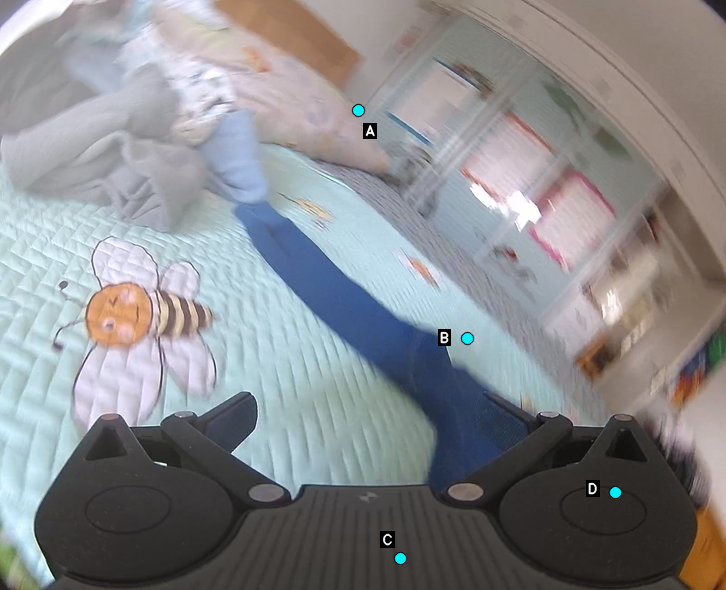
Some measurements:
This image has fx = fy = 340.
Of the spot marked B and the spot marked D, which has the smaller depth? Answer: the spot marked D
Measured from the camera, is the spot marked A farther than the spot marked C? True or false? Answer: true
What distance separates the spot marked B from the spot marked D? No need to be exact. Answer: 62 centimeters
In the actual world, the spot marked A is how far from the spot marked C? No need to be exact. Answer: 270 centimeters
